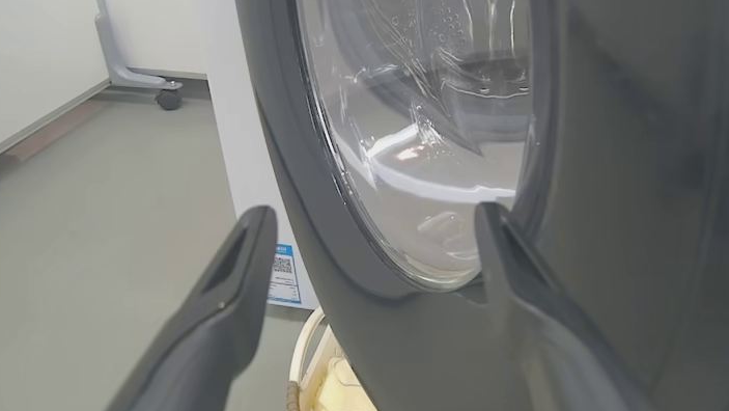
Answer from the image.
Estimate the depth separation of the surface at 196,115 relative to the surface at 96,200. Measure in cm.
30.0

So how far away from us is the surface at 68,159 in this picture? Measure in cm.
110.8

ok so the surface at 291,398 and the surface at 119,33, which one is further away from the camera in this shot
surface at 119,33

Is the surface at 175,241 in front of the surface at 92,107, as seen from the camera? Yes or no?
yes

